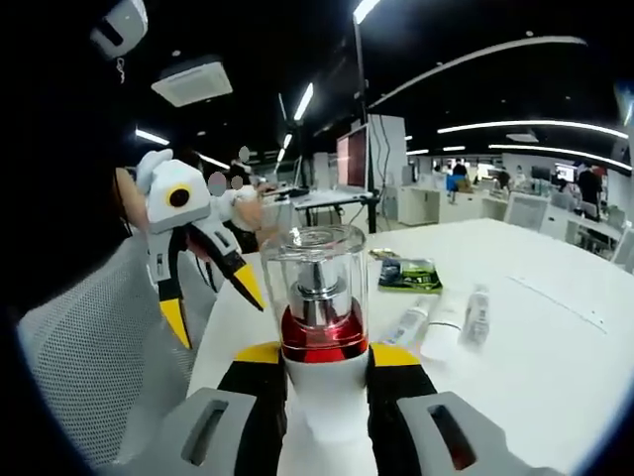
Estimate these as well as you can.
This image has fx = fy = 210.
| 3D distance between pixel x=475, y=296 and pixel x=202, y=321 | 0.438 m |
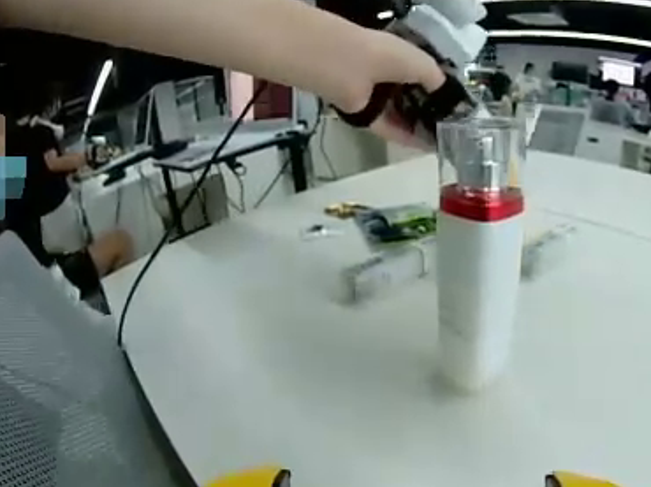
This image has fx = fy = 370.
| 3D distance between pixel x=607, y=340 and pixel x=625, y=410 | 0.079 m |
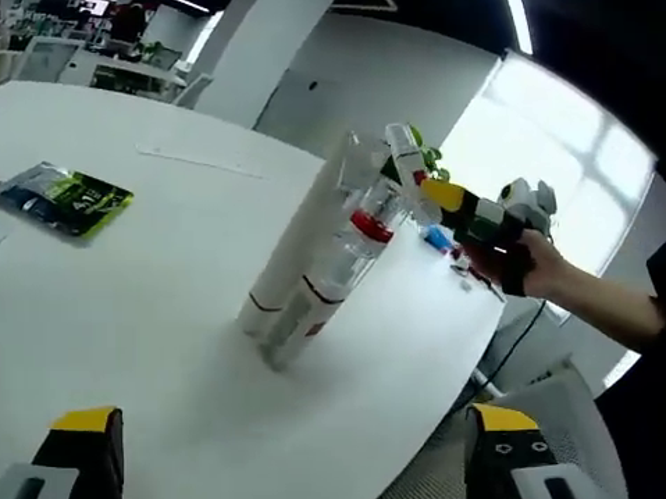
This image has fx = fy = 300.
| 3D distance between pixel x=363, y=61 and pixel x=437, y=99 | 1.036 m |
